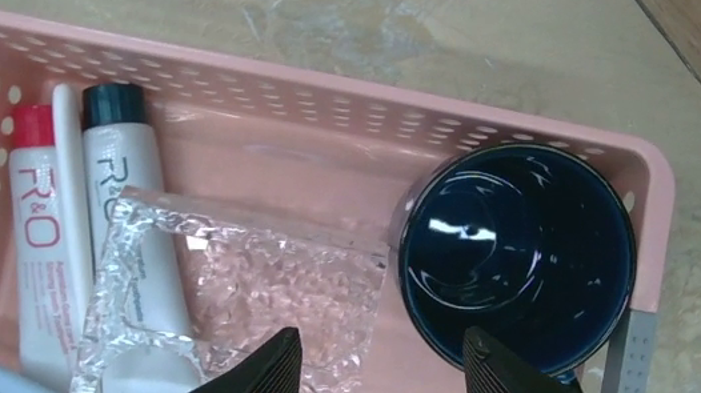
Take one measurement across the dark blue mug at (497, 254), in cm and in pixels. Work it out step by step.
True size ≈ 8.9 cm
Endpoints: (396, 242), (633, 272)
Apparent size = √((633 − 396)² + (272 − 242)²) = 239 px
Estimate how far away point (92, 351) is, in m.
0.257
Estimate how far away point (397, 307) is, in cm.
29.2
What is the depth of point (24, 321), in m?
0.257
